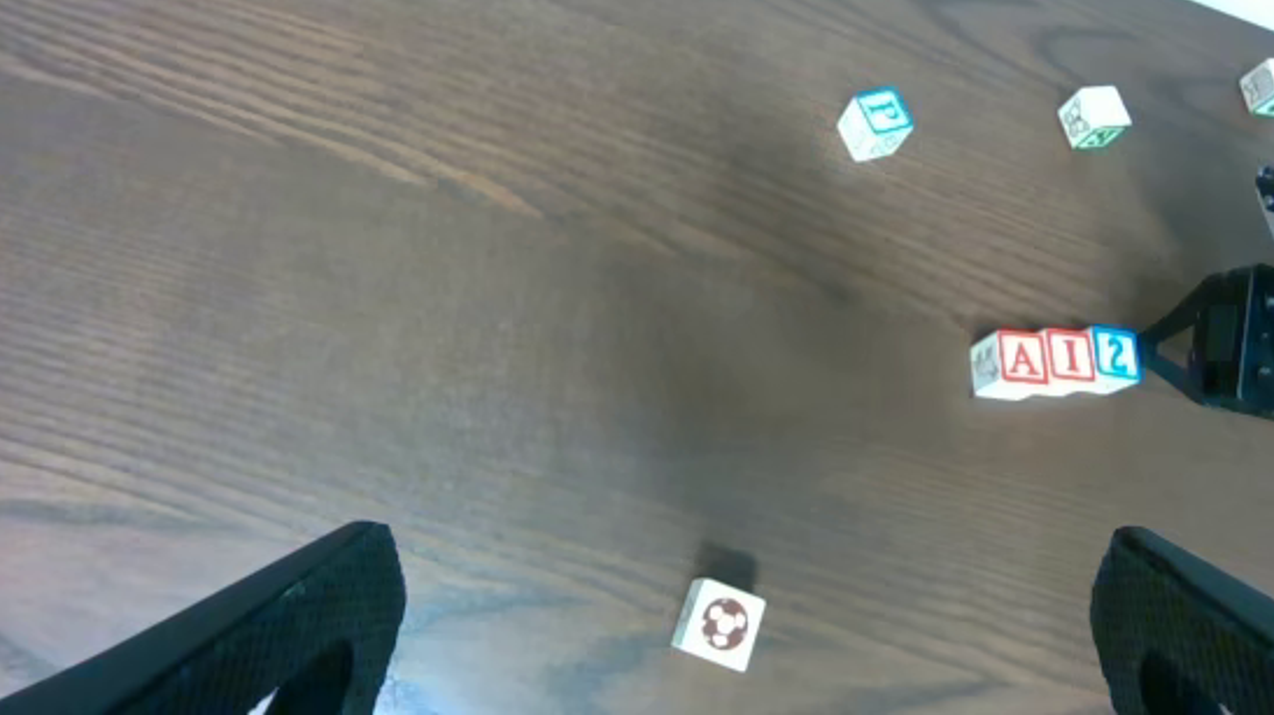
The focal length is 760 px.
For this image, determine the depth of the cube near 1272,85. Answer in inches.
21.9 in
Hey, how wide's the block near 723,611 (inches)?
1.3 in
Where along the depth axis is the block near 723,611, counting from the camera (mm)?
328 mm
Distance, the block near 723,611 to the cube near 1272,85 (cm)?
54.9 cm
